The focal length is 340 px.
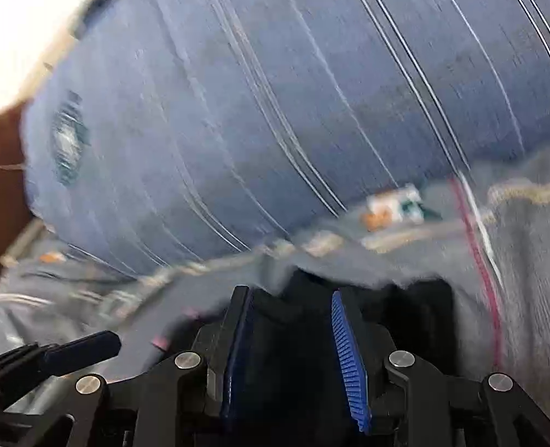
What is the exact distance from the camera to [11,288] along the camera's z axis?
502 millimetres

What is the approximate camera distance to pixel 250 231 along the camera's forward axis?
17.30 inches

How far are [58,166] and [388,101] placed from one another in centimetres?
58.9

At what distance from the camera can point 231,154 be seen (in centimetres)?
39.9

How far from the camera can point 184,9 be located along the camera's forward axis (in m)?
0.362

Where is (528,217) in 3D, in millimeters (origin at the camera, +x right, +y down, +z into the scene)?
(183, -2, 194)

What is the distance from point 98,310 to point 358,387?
0.554 m

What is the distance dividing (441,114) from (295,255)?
0.210m

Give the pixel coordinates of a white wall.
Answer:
[23,12]

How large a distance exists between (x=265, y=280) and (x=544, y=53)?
1.226 ft

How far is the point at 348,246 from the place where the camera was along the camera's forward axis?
307 mm

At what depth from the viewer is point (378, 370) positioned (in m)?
0.077

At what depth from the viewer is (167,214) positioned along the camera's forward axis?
47.0cm

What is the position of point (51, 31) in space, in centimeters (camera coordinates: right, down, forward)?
(-65.0, -53.7, 69.2)

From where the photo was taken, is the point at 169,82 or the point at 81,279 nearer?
the point at 169,82

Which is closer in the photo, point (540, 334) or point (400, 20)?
point (540, 334)

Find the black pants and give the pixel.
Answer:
(281, 325)

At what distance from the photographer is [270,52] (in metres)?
0.341

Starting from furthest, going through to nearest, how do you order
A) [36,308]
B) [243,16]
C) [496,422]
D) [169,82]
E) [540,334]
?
[36,308] → [169,82] → [243,16] → [540,334] → [496,422]
